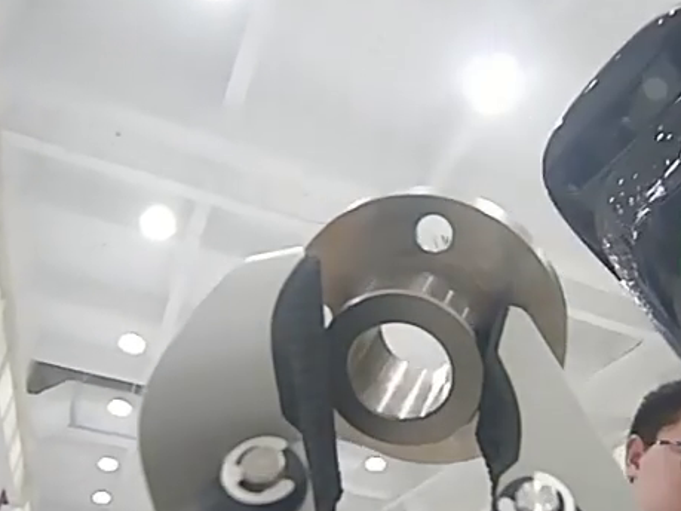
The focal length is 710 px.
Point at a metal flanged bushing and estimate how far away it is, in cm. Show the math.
Location: (417, 272)
Edges: (420, 191), (470, 458)
Apparent size = √((470 - 420)² + (458 - 191)²) = 272 px
Actual size ≈ 5.4 cm
Distance from the camera = focal length × actual size / apparent size = 710 × 5.4 / 272 = 14.1 cm
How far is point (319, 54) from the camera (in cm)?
570.6
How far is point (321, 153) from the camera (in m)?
6.44
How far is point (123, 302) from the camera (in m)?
7.92
